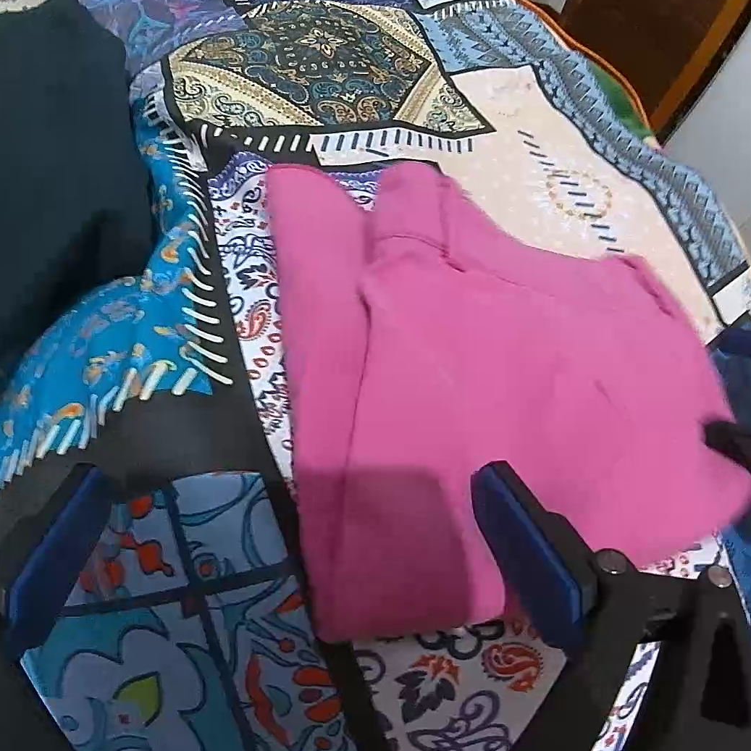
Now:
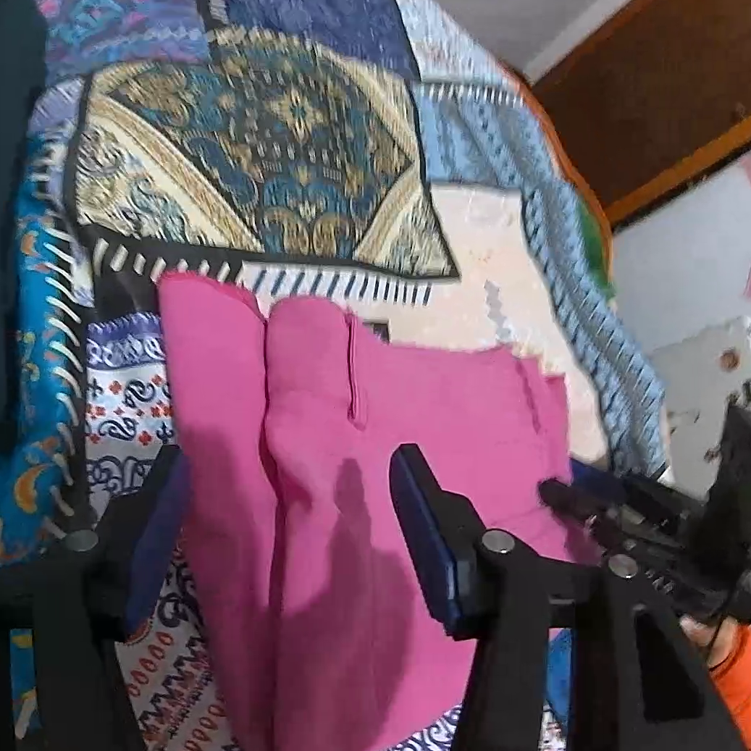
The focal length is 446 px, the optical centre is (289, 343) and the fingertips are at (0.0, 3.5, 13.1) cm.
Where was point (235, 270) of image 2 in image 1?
[305, 138]
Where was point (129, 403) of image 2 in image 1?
[247, 210]
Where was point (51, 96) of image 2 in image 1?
[140, 78]
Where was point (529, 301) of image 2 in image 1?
[564, 140]
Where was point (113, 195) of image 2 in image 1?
[204, 108]
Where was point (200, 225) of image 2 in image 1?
[271, 115]
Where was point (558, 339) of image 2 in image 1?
[601, 162]
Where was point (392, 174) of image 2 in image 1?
[414, 70]
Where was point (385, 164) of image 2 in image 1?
[405, 64]
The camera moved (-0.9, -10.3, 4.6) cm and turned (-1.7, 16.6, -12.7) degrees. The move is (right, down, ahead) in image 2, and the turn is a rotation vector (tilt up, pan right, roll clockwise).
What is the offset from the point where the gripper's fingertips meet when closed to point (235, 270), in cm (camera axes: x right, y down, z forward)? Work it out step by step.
Match in image 1: (305, 138)
Lens distortion: too large to triangulate
Depth by eye ≈ 20.0 cm
Right of the camera = (x - centre x) * depth / focal length = (235 - 289) * 20.0 / 446 = -2.4 cm
Down from the camera = (y - centre y) * depth / focal length = (270 - 343) * 20.0 / 446 = -3.3 cm
Offset = (right, down, depth) - fingertips = (-2.4, -3.3, 20.0) - (0.0, 3.5, 13.1) = (-2.4, -6.8, 6.9) cm
Between the fingers? no
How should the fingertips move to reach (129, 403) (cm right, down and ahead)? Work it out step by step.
Match in image 1: (247, 210)
Lens distortion: small
Without the rotation = (247, 210) rotated by (1.7, -16.6, 12.7) degrees = (144, 165)
Disparity in y = 165 - 403 = -238 px
Pixels from centre = 165 - 343 = -178 px
Depth = (focal length * move down - pixels from centre * move ahead) / disparity = (446 * (-10.3) - (-178) * 4.6) / (-238) = (-4593.8 - (-818.8)) / (-238) = -3775 / (-238) = 15.9 cm
Right of the camera ≈ -6.0 cm
Down from the camera ≈ 2.3 cm
Offset = (right, down, depth) - fingertips = (-6.0, 2.3, 15.9) - (0.0, 3.5, 13.1) = (-6.0, -1.2, 2.8) cm
Between the fingers? no
